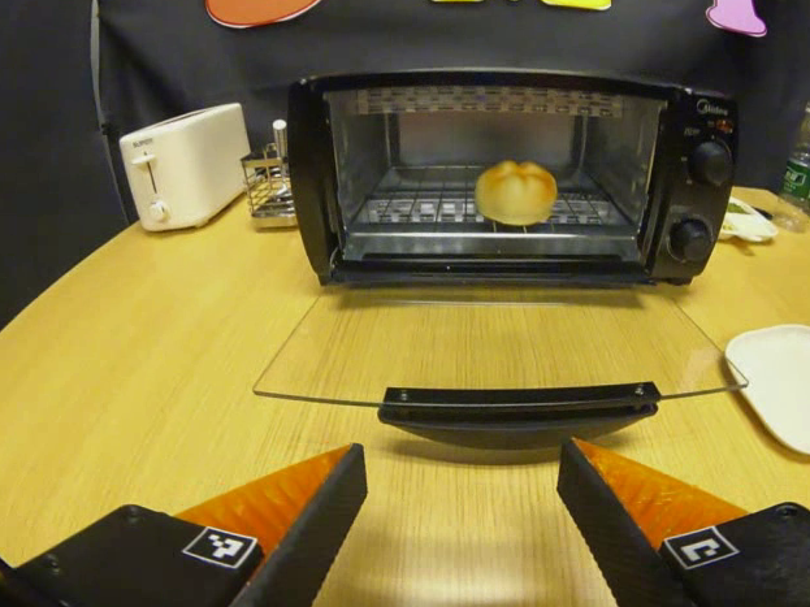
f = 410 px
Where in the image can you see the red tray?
I can't tell, because I don't see any red tray.
